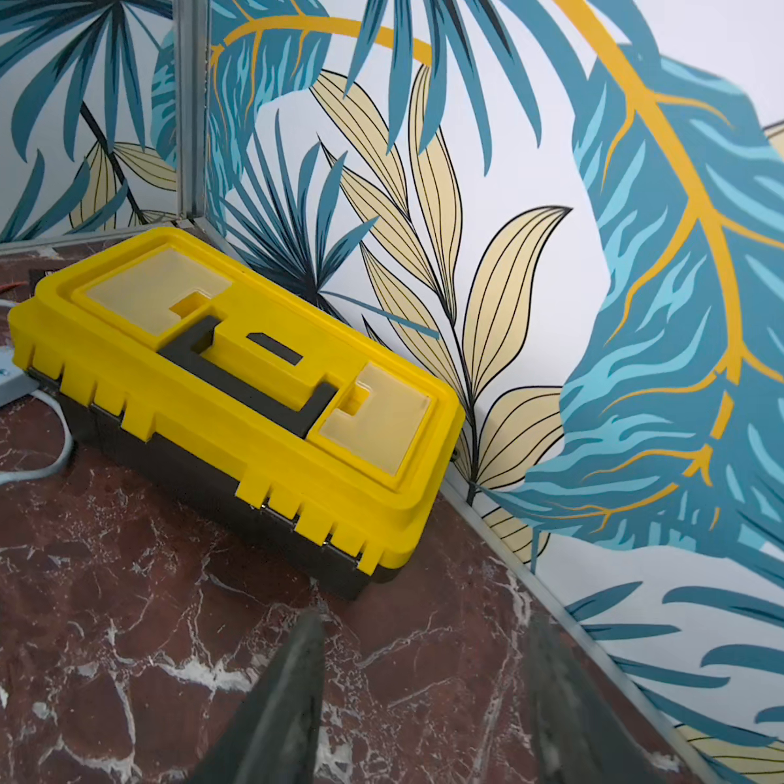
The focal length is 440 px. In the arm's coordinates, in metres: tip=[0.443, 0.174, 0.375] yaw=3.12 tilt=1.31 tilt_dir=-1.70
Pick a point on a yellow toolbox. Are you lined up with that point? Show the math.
Yellow toolbox: at (201, 374)
Spot straight below the gripper: below the picture
Gap right in the picture ≈ -0.116 m
Gap up in the picture ≈ 0.218 m
Picture right, in the arm's axes = (cos(yaw), sin(yaw)) = (cos(3.12), sin(3.12)) = (-1.000, 0.022)
Picture up, in the arm's axes = (-sin(yaw), cos(yaw)) = (-0.022, -1.000)
Move = gap right × picture right + gap up × picture up = -0.116 × (-1.000, 0.022) + 0.218 × (-0.022, -1.000) = (0.111, -0.221) m
Target = tip + move = (0.443, 0.174) + (0.111, -0.221) = (0.554, -0.047) m
Length of the move = √(0.111² + (-0.221)²) = 0.247 m
Lined up (within 0.02 m)? 0.247 ≥ 0.02, so no
